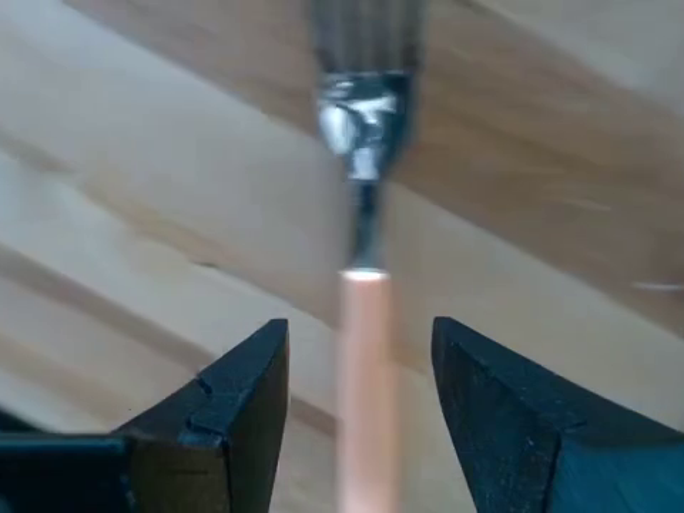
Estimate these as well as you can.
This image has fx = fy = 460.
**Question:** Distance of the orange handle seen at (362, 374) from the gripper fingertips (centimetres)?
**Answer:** around 4.9 centimetres

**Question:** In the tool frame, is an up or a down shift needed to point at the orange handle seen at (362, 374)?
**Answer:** down

